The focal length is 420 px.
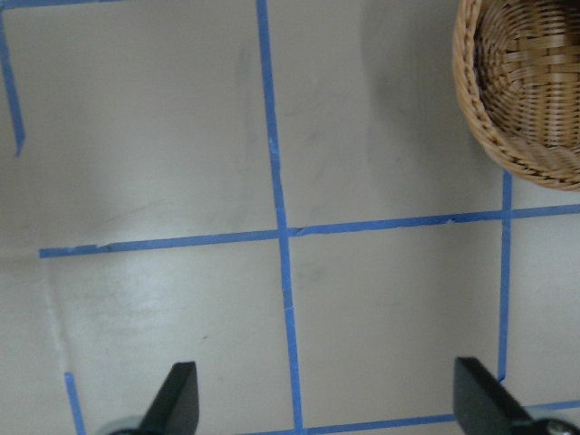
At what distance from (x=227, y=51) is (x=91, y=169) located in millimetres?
176

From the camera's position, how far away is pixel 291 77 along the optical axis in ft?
1.33

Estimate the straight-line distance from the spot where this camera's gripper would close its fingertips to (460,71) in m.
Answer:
0.28

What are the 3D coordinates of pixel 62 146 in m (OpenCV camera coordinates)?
(-0.223, -0.069, 0.408)

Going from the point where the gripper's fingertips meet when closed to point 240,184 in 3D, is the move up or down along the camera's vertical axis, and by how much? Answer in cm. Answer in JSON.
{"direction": "up", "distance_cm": 9.1}

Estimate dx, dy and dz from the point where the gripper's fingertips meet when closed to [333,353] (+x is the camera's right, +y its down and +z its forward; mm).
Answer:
(34, 94, 308)

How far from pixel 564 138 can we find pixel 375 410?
1.160ft

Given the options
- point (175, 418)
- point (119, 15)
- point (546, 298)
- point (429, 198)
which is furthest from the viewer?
point (546, 298)

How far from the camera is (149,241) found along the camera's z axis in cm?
43.1

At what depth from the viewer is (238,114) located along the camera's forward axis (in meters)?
0.41

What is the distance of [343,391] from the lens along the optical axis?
479 mm

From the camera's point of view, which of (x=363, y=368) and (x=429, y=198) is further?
(x=363, y=368)

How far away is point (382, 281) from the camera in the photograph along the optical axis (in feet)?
1.49

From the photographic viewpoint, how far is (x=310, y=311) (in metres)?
0.46

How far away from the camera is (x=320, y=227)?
1.435ft

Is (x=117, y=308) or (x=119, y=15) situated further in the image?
(x=117, y=308)

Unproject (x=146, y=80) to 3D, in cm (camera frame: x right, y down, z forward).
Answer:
(-13.8, -13.0, 40.0)

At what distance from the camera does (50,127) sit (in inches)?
15.90

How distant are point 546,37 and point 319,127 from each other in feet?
0.76

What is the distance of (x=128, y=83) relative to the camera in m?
0.40

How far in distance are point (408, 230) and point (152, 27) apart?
31.9cm

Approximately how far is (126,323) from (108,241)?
0.09 m

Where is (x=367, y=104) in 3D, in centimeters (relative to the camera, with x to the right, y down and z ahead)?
(7.4, -11.1, 41.4)

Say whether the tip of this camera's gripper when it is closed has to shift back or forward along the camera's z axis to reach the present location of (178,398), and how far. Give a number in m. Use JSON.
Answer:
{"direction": "back", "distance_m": 0.038}

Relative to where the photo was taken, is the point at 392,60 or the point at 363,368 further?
the point at 363,368

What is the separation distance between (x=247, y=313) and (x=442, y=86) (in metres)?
0.30

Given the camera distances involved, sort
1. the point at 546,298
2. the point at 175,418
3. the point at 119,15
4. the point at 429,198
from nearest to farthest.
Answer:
the point at 175,418 < the point at 119,15 < the point at 429,198 < the point at 546,298
